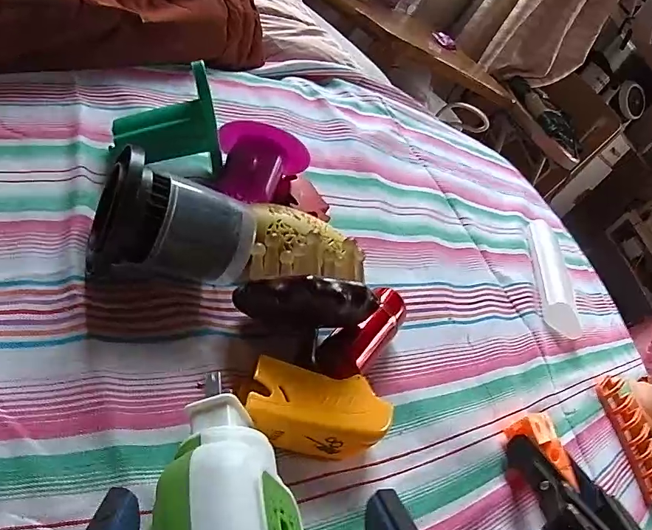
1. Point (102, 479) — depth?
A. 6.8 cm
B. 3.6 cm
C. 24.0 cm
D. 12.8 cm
D
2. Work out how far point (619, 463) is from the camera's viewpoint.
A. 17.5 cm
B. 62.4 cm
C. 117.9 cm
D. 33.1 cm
D
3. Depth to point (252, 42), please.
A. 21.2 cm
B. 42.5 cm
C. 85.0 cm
B
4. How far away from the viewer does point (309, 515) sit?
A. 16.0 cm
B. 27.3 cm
A
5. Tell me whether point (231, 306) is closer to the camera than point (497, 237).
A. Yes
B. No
A
